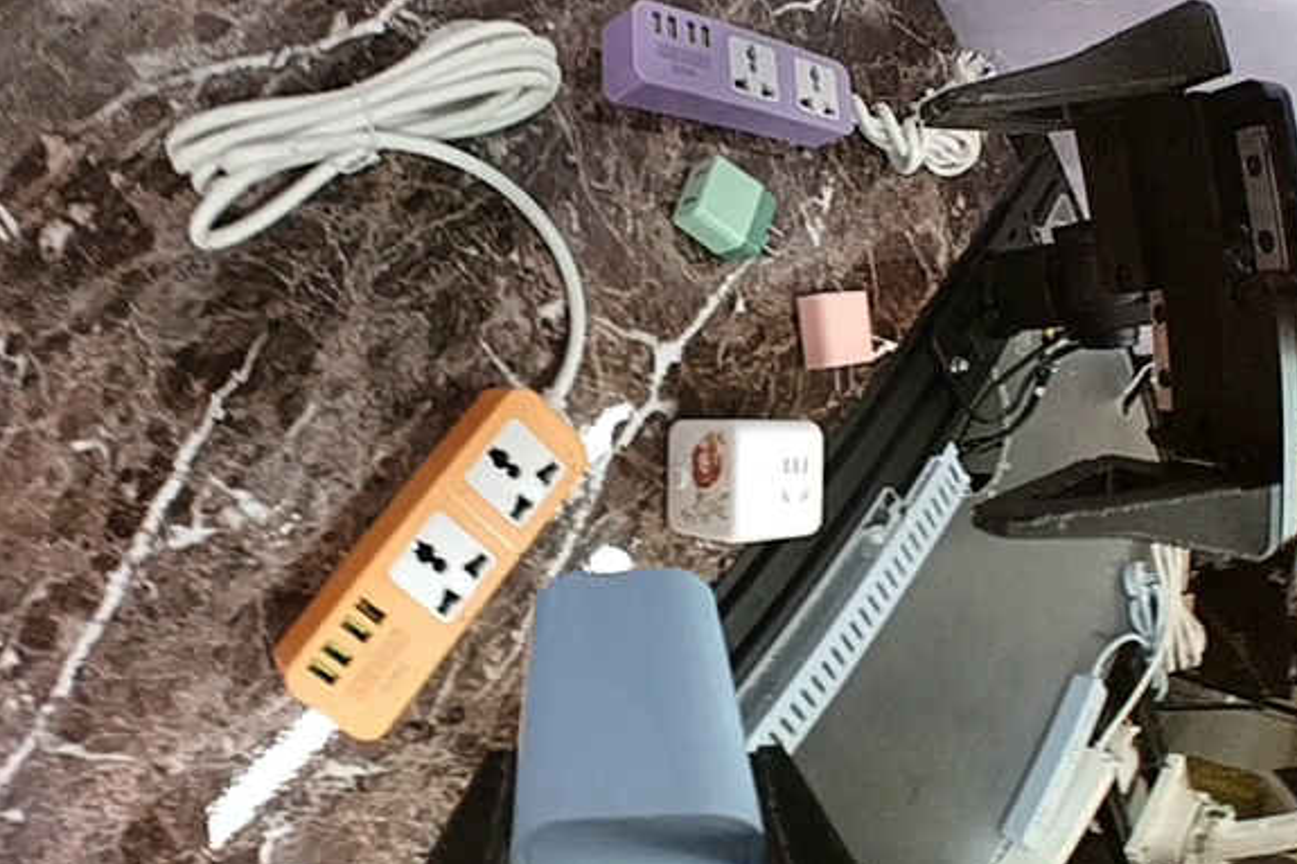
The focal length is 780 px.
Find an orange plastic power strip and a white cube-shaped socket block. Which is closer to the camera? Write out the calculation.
Orange plastic power strip: at (386, 619), depth ≈ 28.2 cm
White cube-shaped socket block: at (747, 479), depth ≈ 34.4 cm
Comparison: 28.2 < 34.4
Closer to the camera: orange plastic power strip
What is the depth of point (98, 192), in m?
0.254
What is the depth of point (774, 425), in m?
0.359
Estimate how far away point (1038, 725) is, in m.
0.592
